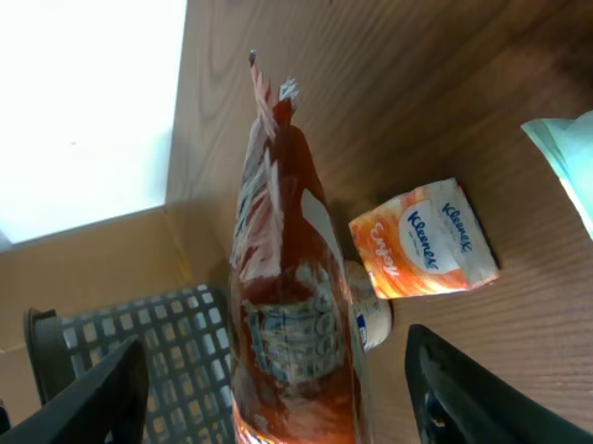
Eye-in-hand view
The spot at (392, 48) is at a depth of 22 cm.
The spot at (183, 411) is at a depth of 49 cm.
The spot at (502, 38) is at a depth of 17 cm.
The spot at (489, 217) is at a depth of 20 cm.
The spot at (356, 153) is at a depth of 27 cm.
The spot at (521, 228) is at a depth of 18 cm.
